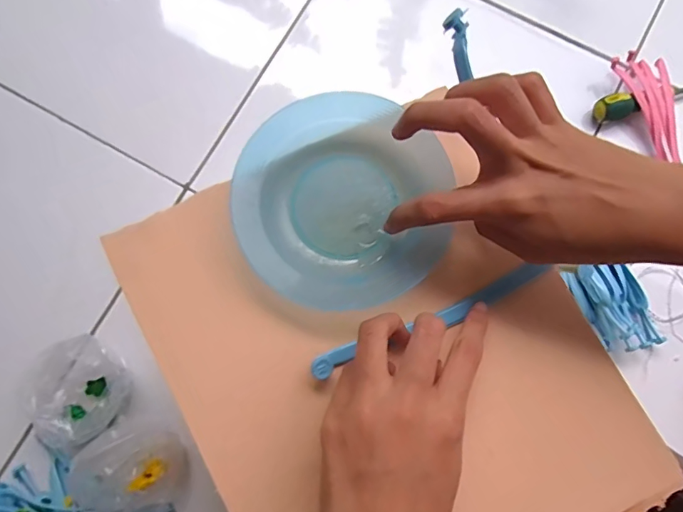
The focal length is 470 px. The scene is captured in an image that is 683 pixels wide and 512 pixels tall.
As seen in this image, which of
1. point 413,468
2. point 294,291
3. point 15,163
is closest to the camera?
point 413,468

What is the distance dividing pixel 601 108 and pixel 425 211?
41.4cm

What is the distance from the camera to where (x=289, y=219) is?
292mm

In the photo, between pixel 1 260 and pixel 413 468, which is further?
pixel 1 260

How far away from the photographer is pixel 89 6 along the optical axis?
0.680m

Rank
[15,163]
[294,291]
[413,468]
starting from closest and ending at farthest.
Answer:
[413,468] → [294,291] → [15,163]

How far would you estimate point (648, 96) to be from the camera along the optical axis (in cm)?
52.8

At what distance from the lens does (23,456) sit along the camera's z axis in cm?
52.6

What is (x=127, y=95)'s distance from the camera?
0.708 m

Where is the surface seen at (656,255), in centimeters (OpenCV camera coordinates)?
(14.8, 0.0, 21.4)

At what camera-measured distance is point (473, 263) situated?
0.285 m

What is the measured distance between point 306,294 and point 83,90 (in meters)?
0.578

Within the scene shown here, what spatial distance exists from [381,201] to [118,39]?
61.1cm

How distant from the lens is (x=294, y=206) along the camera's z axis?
29.4cm

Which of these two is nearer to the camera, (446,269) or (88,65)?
(446,269)

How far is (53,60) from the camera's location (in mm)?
646

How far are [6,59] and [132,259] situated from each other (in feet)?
1.647

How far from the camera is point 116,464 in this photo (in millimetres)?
469

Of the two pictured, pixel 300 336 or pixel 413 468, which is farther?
pixel 300 336

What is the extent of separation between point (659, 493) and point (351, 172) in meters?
0.255

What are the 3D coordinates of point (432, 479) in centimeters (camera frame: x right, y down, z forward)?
(4.2, 10.3, 21.4)

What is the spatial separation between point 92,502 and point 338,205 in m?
0.409

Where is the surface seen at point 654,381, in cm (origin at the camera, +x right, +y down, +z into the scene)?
(34.2, 13.7, 49.8)
